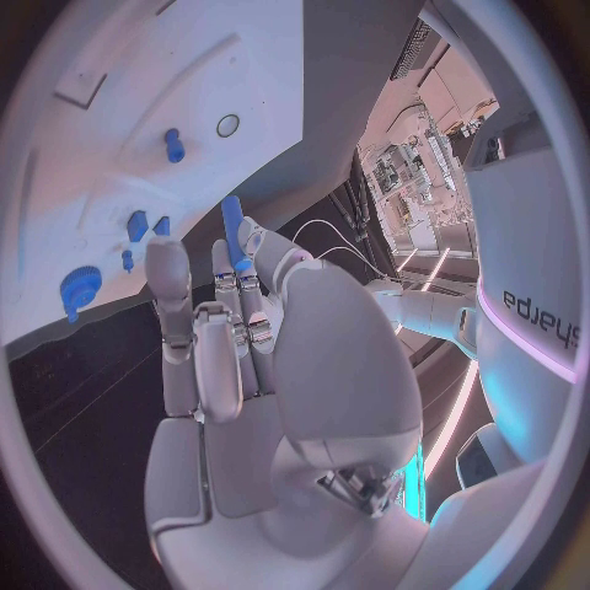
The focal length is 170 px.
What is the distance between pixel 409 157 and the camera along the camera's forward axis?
2.315 metres

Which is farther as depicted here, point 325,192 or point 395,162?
point 395,162

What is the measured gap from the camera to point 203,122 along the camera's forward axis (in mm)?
98

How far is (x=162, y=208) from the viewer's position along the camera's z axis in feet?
0.484

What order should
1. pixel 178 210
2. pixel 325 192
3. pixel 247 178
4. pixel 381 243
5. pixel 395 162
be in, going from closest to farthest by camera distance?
pixel 178 210 < pixel 247 178 < pixel 325 192 < pixel 381 243 < pixel 395 162

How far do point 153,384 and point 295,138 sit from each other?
93.0cm

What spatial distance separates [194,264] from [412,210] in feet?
13.916

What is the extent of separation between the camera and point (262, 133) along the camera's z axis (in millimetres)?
154

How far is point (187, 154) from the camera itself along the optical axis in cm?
11.4

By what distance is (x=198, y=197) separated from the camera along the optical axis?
182mm

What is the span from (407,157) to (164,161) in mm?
3900

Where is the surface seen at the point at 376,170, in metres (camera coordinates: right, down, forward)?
(1.888, -2.147, 2.916)

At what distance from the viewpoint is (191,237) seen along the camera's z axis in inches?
10.35

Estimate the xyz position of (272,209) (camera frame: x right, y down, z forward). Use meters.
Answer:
(-0.043, -0.178, 0.414)

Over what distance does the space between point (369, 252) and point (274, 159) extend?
536mm

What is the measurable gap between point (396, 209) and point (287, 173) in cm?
393.8

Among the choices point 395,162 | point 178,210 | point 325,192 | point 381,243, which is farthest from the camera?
point 395,162

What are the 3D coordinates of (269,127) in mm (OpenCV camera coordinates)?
(-21, -150, 150)

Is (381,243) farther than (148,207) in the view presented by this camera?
Yes

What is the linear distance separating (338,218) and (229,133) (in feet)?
1.978

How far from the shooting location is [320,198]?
1.936 ft

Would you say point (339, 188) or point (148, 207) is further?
point (339, 188)

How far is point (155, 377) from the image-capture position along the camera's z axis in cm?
62.5
